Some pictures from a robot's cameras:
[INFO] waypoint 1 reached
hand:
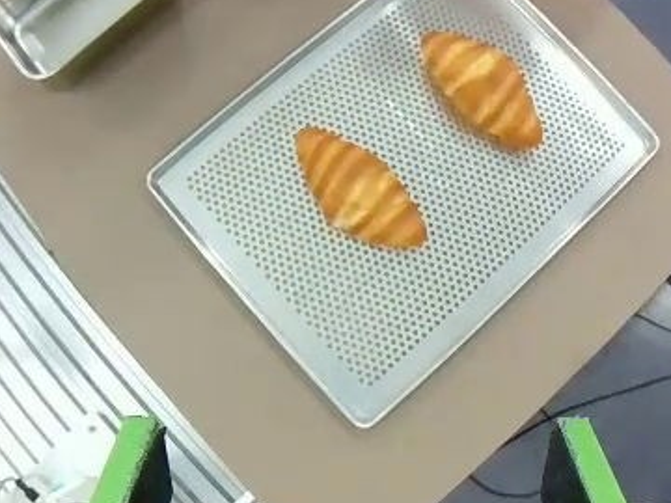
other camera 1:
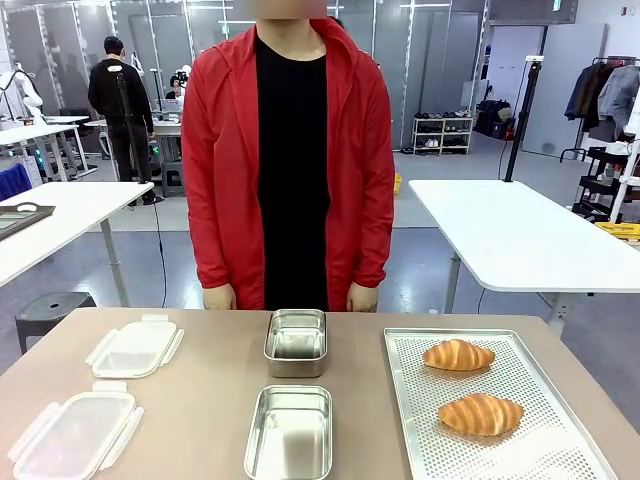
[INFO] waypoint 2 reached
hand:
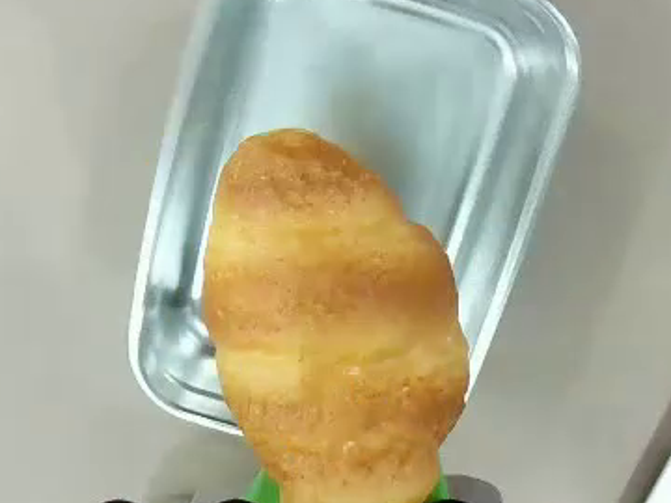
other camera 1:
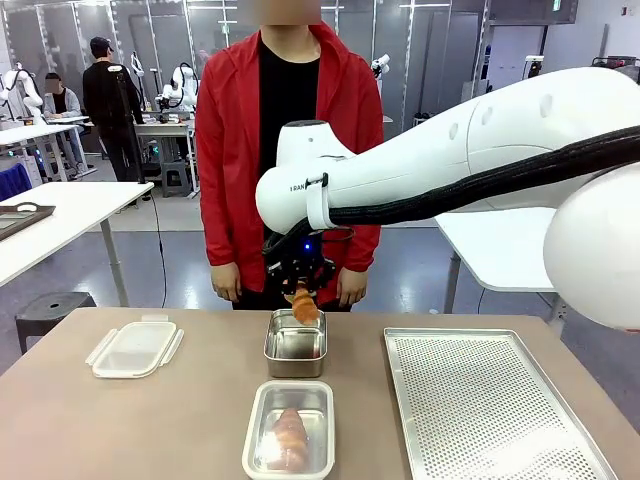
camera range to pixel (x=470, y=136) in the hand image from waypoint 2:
0.267 m
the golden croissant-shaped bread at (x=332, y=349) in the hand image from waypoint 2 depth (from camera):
0.103 m
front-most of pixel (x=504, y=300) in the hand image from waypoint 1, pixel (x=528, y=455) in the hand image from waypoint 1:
pixel (x=504, y=300) in the hand image from waypoint 1
